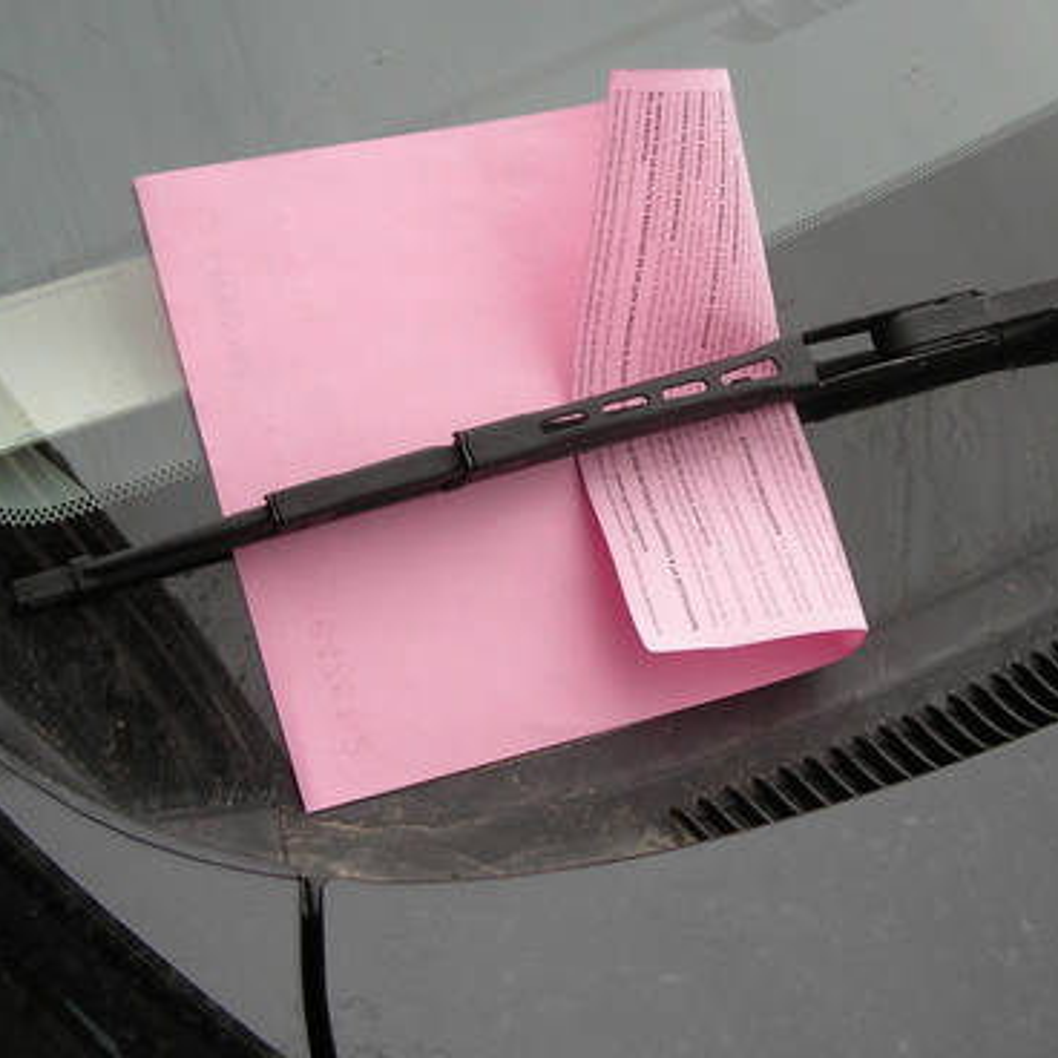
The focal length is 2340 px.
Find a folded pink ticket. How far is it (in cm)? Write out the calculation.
Position in the image: (403, 369)
Opposite edges: (334, 150), (518, 748)
Size in the image = √((518 - 334)² + (748 - 150)²) = 626 px
Actual size ≈ 20.0 cm
Depth = focal length × actual size / size in the image = 2340 × 20.0 / 626 = 74.8 cm
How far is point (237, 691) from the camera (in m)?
0.72
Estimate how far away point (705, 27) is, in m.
0.80
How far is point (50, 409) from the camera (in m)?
0.73
